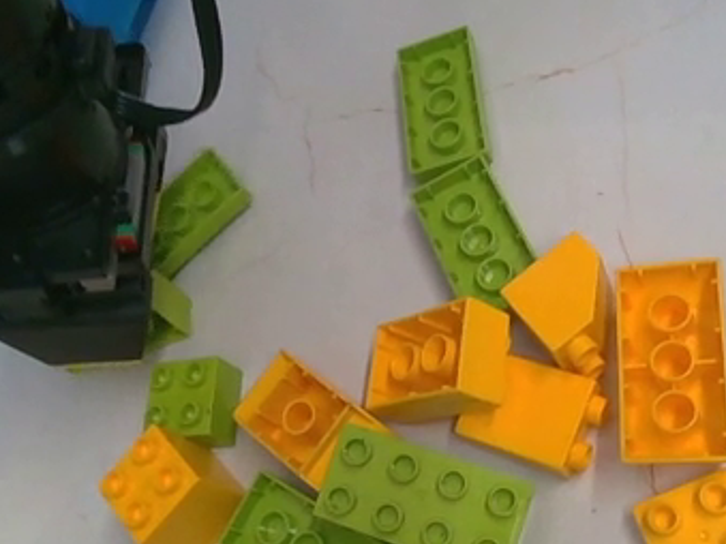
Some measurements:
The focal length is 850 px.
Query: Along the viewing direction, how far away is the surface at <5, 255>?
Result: 26.0 cm.
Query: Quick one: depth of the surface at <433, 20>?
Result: 37.9 cm.
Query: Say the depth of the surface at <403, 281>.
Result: 32.8 cm.
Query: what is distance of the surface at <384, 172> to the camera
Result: 35.5 cm.
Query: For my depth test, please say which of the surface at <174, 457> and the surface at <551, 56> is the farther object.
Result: The surface at <551, 56>.
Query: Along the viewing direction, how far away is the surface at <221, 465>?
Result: 31.9 cm.
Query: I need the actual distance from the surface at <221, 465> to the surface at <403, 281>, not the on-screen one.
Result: 10.0 cm.
